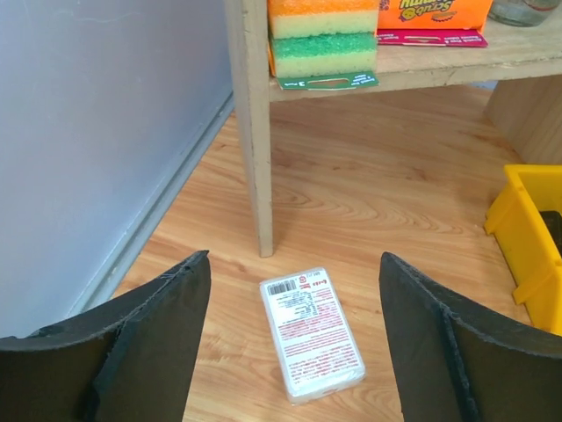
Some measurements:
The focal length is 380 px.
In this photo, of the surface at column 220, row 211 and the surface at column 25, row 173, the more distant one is the surface at column 220, row 211.
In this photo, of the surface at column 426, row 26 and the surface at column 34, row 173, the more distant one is the surface at column 34, row 173.
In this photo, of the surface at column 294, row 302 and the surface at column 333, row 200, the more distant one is the surface at column 333, row 200.
